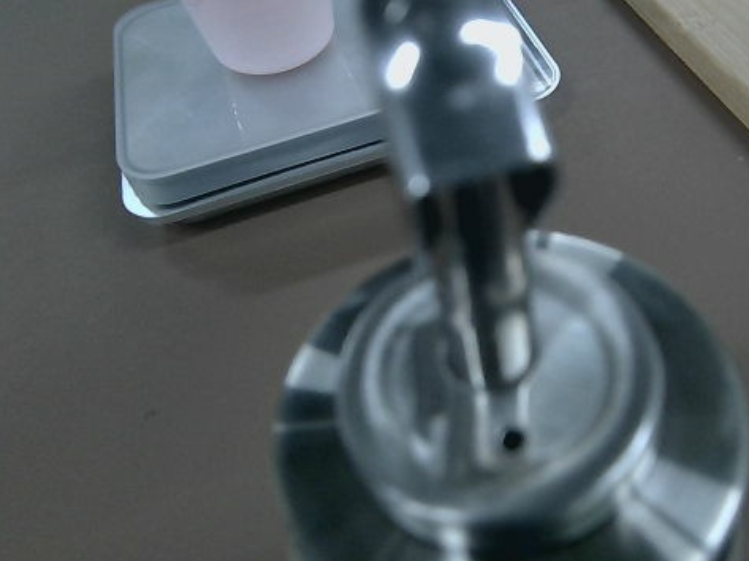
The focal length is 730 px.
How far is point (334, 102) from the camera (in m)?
0.317
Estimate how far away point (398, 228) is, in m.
0.317
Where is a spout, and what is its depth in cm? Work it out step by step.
Position in the image: (472, 154)
Edge pixels: (401, 186), (550, 143)
Span in the image = √((550 - 401)² + (186 - 143)²) = 155 px
Real span ≈ 1.7 cm
Distance from the camera = focal length · real span / span in the image = 730 · 1.7 / 155 = 8.0 cm
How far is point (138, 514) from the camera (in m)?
0.248
